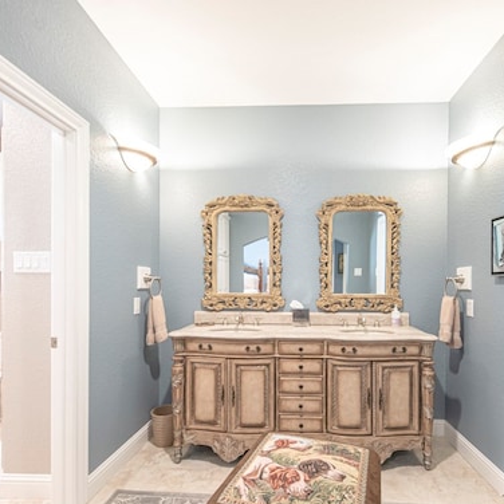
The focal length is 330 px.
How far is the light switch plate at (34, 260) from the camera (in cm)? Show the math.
Edge pixels: (12, 262), (51, 262)
Actual size: about 21.7 cm
Size in the image = 51 - 12 = 39 px
Distance = focal length * actual size / size in the image = 330 * 21.7 / 39 = 183.6 cm
